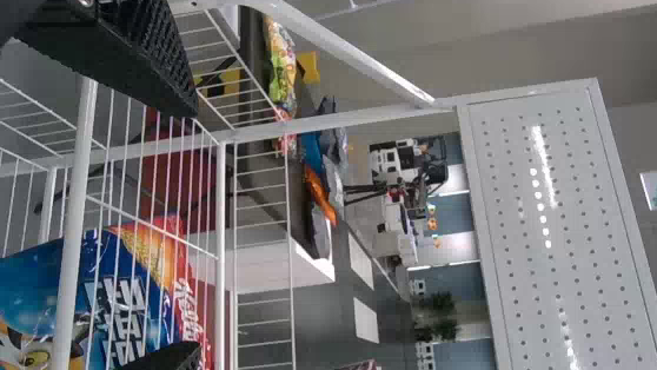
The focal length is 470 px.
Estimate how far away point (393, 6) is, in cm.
201.7
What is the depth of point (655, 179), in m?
2.49
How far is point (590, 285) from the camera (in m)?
0.54
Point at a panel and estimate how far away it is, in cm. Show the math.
Pixel: (500, 217)
Edges: (492, 325), (655, 294)
Apparent span = √((655 − 492)² + (325 − 294)²) = 166 px
Real span ≈ 19.0 cm
Depth = focal length × real span ÷ apparent span = 470 × 19.0 ÷ 166 = 53.8 cm
